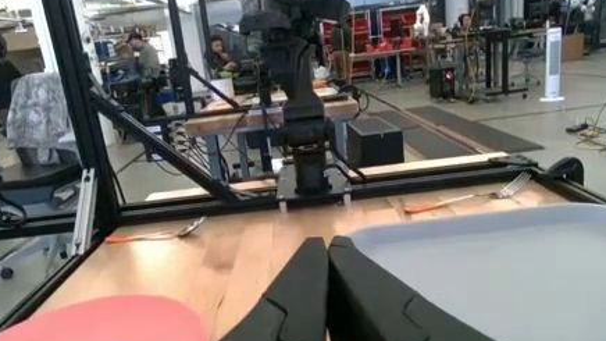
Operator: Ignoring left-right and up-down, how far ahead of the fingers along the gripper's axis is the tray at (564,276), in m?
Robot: Approximately 0.297 m.
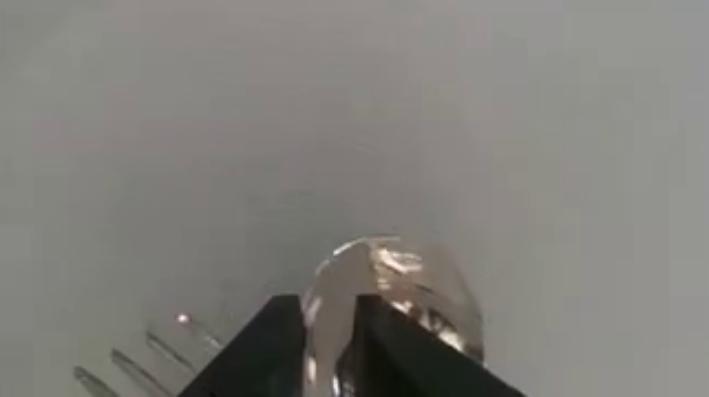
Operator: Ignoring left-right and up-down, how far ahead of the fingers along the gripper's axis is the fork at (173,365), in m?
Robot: Approximately 0.027 m.
